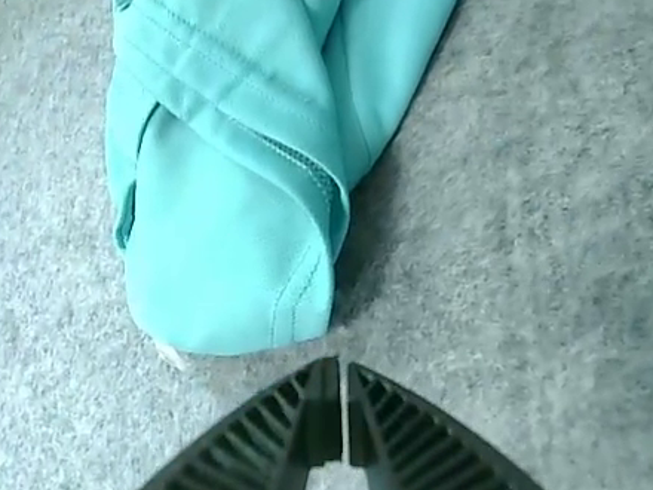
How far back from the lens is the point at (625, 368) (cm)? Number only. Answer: 16.4
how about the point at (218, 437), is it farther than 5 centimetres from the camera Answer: Yep.
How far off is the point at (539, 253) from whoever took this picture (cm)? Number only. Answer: 18.7
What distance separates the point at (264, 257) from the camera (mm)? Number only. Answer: 217
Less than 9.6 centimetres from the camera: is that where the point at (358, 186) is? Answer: Nope.
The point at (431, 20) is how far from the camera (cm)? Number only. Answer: 22.1
